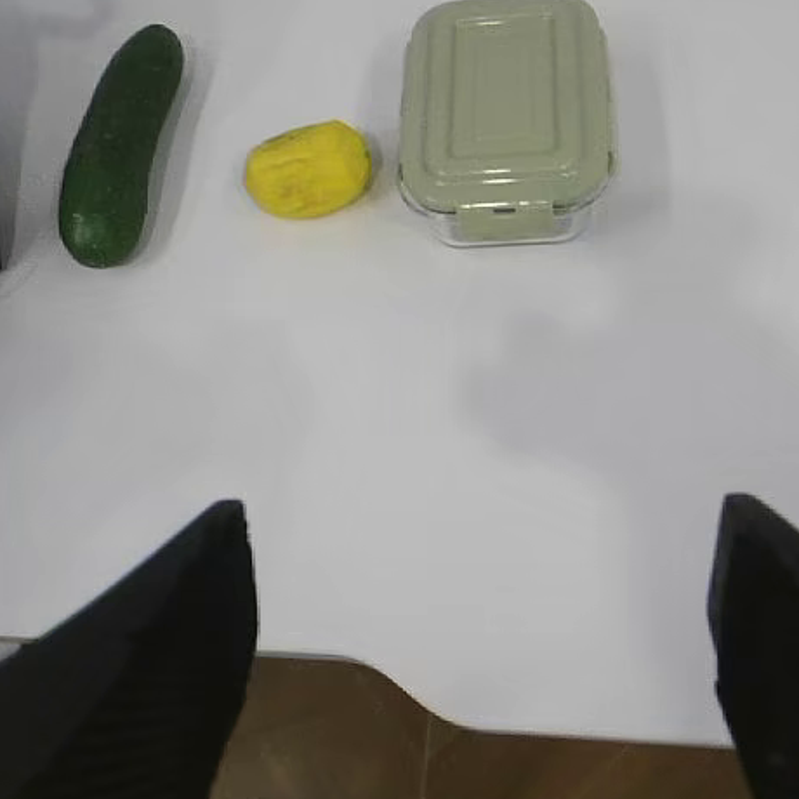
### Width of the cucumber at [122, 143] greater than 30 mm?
Yes.

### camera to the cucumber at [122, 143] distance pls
476 mm.

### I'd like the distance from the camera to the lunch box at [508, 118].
422 mm.

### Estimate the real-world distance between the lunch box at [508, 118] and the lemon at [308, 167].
109 mm.

